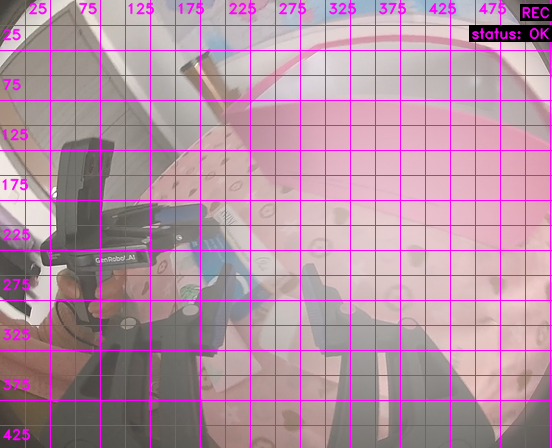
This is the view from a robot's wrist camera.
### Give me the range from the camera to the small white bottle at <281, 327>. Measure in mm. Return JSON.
{"answer_mm": 120}

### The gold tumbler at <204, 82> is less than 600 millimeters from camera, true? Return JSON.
{"answer": true}

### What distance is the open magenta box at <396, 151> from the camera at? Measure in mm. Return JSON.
{"answer_mm": 111}

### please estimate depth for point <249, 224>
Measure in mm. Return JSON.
{"answer_mm": 232}

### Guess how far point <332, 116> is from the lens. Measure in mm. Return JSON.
{"answer_mm": 122}

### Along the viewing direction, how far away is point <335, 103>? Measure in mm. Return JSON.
{"answer_mm": 112}

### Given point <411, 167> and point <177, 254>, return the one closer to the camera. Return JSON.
{"answer": "point <411, 167>"}

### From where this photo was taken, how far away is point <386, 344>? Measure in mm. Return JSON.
{"answer_mm": 61}

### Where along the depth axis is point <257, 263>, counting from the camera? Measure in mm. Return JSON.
{"answer_mm": 163}

